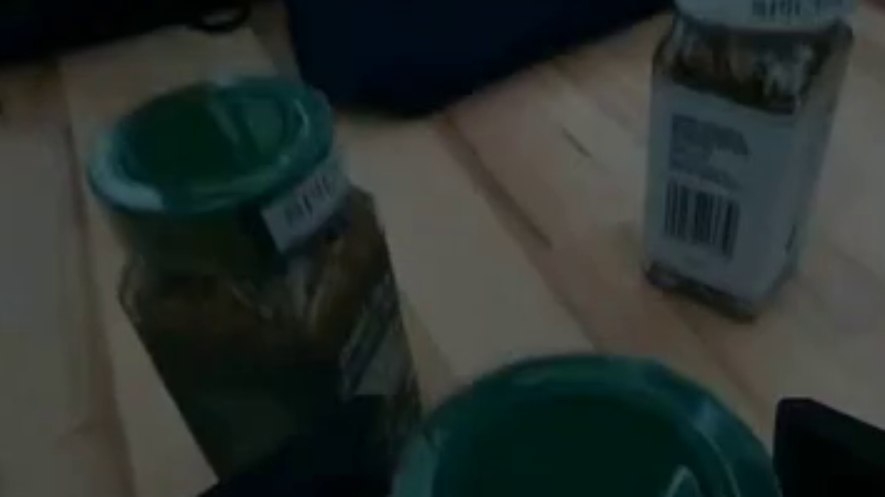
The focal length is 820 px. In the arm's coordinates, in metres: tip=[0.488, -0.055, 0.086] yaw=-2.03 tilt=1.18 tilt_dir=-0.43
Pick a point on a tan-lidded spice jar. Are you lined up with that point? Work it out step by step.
Tan-lidded spice jar: pixel (748, 63)
Going straight down, the gripper lands at: (598, 428)
Gap right in the picture ≈ 0.045 m
Gap up in the picture ≈ 0.116 m
Picture right, in the arm's axes = (cos(yaw), sin(yaw)) = (cos(-2.03), sin(-2.03)) = (-0.443, -0.896)
Picture up, in the arm's axes = (-sin(yaw), cos(yaw)) = (0.896, -0.443)
Move = gap right × picture right + gap up × picture up = 0.045 × (-0.443, -0.896) + 0.116 × (0.896, -0.443) = (0.084, -0.092) m
Target = tip + move = (0.488, -0.055) + (0.084, -0.092) = (0.572, -0.147) m
Distance to move = √(0.084² + (-0.092)²) = 0.125 m
Lined up (within 0.02 m)? 0.125 ≥ 0.02, so no
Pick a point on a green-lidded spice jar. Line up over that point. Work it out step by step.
Green-lidded spice jar: pixel (258, 285)
Going straight down, the gripper lands at: (598, 428)
Gap right in the picture ≈ -0.058 m
Gap up in the picture ≈ 0.041 m
Picture right, in the arm's axes = (cos(yaw), sin(yaw)) = (cos(-2.03), sin(-2.03)) = (-0.443, -0.896)
Picture up, in the arm's axes = (-sin(yaw), cos(yaw)) = (0.896, -0.443)
Move = gap right × picture right + gap up × picture up = -0.058 × (-0.443, -0.896) + 0.041 × (0.896, -0.443) = (0.062, 0.034) m
Target = tip + move = (0.488, -0.055) + (0.062, 0.034) = (0.550, -0.021) m
Distance to move = √(0.062² + 0.034²) = 0.071 m
Already lined up (within 0.02 m)? 0.071 ≥ 0.02, so no
